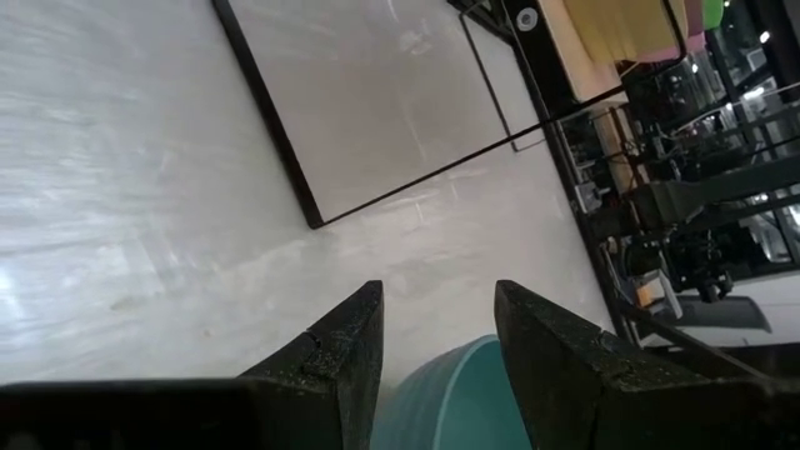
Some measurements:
Prompt: To reach the blue bowl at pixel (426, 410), how far do I go left or right, up or down, forward or back? (Unit: centimeters) Round it. Use signs: + is right and down and forward.
Response: +0, +6, +3

